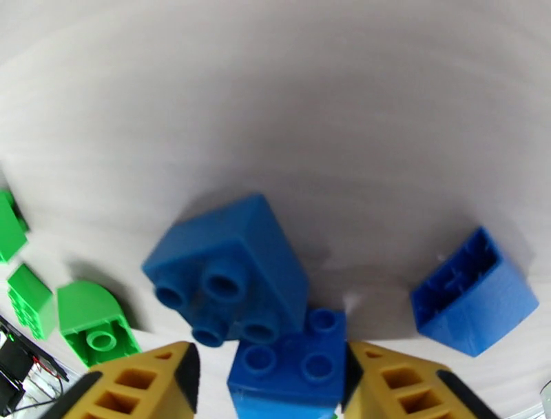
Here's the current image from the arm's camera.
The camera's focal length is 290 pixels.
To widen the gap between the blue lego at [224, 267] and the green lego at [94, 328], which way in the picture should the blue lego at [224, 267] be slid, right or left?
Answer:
right
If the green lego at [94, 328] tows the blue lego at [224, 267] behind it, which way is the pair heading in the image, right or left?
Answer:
left
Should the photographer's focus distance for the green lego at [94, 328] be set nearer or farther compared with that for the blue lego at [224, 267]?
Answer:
farther
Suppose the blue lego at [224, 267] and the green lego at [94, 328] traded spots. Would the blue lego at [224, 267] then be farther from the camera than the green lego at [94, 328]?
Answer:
yes
